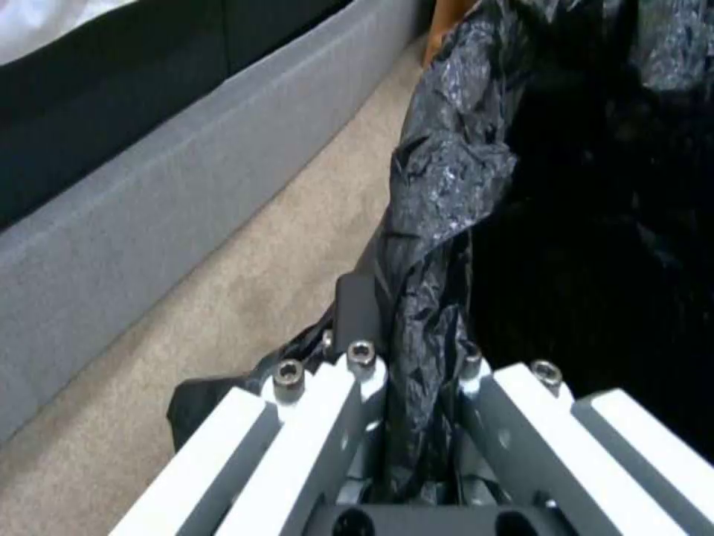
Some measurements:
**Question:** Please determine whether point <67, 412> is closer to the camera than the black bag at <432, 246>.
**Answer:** Nope

